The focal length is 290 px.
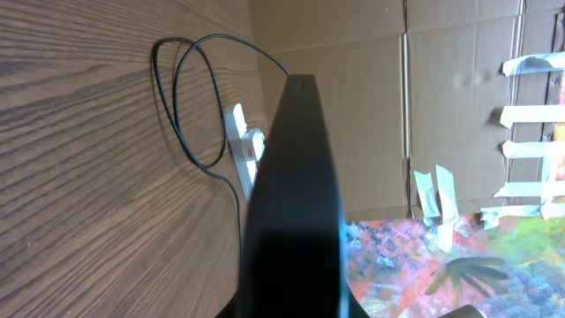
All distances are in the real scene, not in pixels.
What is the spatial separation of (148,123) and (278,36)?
660 millimetres

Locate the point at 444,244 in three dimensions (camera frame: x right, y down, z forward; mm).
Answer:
(576, 303, 1017)

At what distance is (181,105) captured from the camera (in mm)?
376

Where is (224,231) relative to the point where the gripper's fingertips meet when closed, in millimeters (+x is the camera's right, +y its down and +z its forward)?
(-96, 86, 379)

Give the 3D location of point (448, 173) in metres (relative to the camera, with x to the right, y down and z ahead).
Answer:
(0.542, 0.047, 0.939)

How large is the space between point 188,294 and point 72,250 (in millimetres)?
177

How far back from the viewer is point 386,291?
1.10m

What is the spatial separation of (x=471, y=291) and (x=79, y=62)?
132.1 centimetres

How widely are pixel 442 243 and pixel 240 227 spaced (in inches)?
32.20

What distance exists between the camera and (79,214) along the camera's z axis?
207mm

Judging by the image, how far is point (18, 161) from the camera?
0.559 feet

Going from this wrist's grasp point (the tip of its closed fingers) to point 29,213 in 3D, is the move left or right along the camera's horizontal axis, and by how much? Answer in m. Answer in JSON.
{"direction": "left", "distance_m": 0.154}

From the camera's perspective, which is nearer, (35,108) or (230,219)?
(35,108)

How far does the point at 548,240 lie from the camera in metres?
0.97

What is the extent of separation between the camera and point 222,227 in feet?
1.55

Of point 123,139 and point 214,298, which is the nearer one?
point 123,139

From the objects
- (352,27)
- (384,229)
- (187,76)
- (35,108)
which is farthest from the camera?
(384,229)

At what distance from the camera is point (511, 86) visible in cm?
83.5

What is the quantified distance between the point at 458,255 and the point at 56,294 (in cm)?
117.3

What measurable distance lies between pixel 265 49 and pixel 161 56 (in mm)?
580

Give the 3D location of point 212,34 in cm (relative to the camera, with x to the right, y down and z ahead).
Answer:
(-11.7, -20.6, 47.3)

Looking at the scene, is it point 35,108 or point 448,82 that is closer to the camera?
point 35,108

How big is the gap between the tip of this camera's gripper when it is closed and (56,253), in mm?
176

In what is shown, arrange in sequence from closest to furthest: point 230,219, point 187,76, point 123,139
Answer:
point 123,139
point 187,76
point 230,219

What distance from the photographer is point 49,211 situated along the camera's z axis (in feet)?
0.61

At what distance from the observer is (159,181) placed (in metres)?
0.31

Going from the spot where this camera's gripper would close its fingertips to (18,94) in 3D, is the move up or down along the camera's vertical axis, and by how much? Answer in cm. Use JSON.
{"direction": "up", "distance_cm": 7.3}
